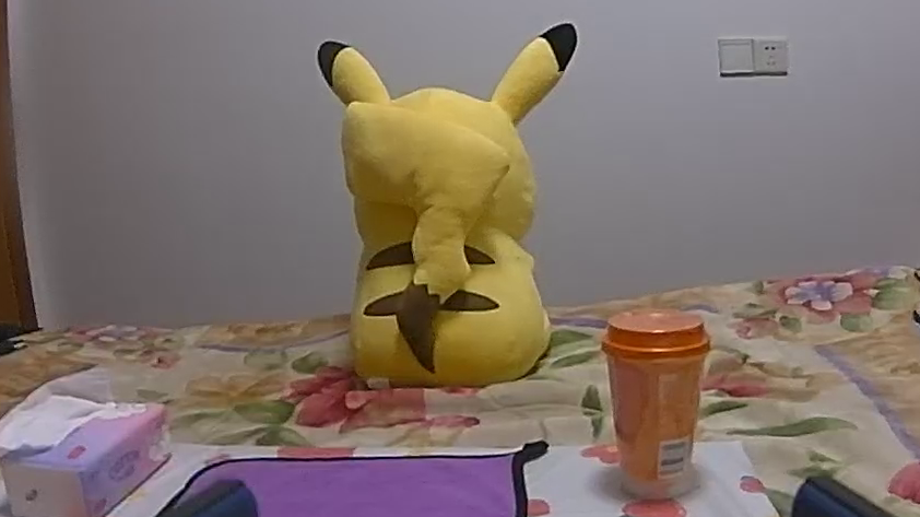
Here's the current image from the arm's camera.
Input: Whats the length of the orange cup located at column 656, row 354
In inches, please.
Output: 6 in.
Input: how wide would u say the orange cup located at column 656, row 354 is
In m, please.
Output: 0.06 m.
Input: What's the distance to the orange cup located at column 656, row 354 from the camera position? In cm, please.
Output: 57 cm.
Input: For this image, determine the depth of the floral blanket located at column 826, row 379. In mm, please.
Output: 875 mm.
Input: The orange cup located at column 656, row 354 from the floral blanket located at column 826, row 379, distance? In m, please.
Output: 0.40 m.
